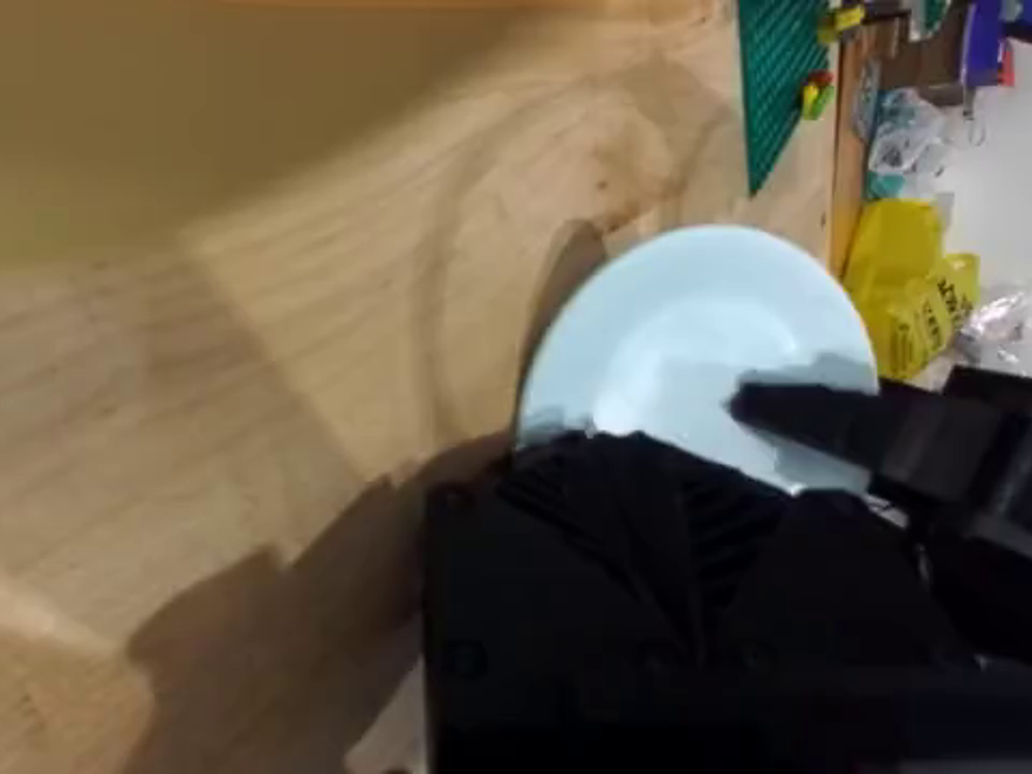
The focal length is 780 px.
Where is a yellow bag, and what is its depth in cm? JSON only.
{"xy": [912, 287], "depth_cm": 150.1}
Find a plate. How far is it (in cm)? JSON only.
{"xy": [717, 308], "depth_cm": 20.3}
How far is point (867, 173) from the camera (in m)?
1.66
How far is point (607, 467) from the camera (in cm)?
17.2
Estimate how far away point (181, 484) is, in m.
0.12
